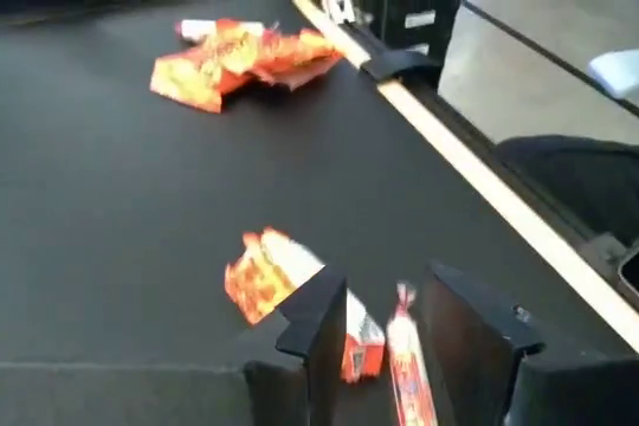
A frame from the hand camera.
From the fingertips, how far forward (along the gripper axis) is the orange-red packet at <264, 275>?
1.6 inches

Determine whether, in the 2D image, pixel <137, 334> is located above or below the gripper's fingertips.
Below

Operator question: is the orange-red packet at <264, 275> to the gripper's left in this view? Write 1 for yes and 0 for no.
1

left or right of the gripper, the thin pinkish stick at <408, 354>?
Right

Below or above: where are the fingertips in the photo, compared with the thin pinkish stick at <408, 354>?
Above

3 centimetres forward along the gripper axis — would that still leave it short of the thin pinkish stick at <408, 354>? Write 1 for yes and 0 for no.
0

